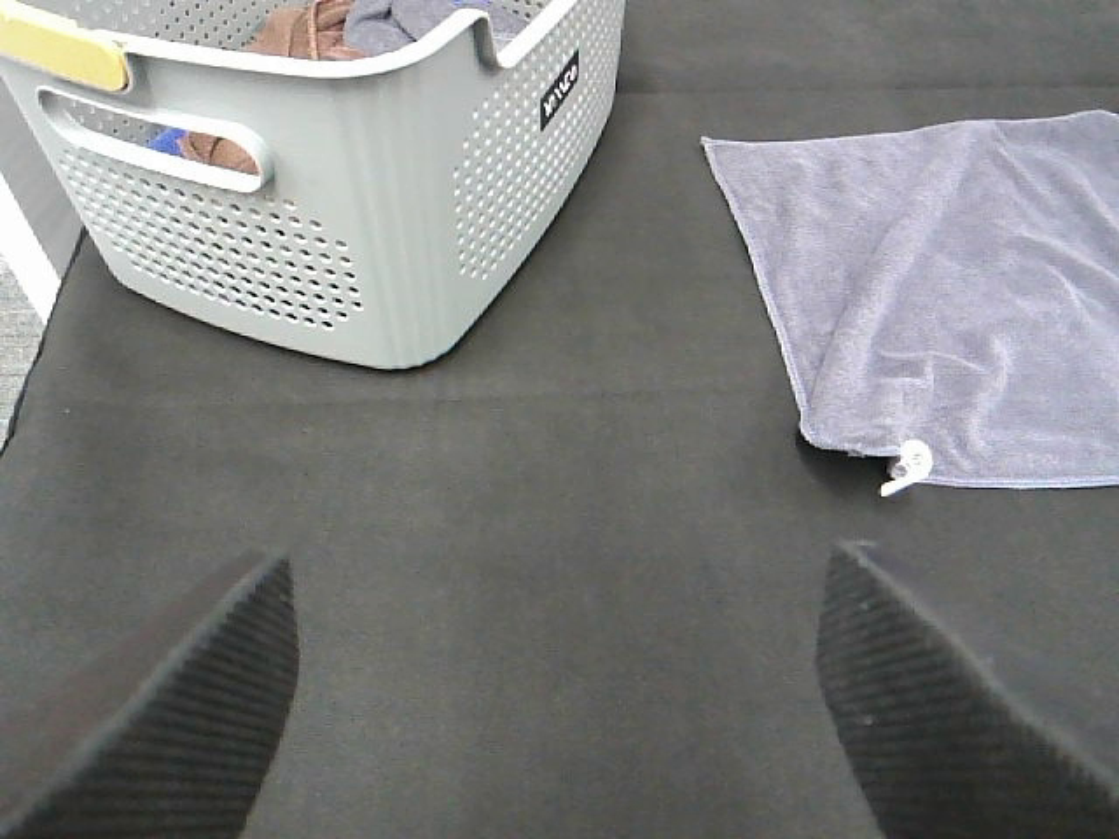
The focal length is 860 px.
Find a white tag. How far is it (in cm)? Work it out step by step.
Location: (911, 467)
Endpoints: (900, 490), (924, 443)
Size in pixels = √((924 − 900)² + (490 − 443)²) = 53 px
Real size ≈ 2.5 cm
Distance = focal length × real size / size in pixels = 860 × 2.5 / 53 = 40.6 cm
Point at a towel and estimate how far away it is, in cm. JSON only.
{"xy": [938, 263], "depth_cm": 55.6}
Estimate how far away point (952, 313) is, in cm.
52.3
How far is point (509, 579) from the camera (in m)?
0.402
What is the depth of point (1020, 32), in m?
0.770
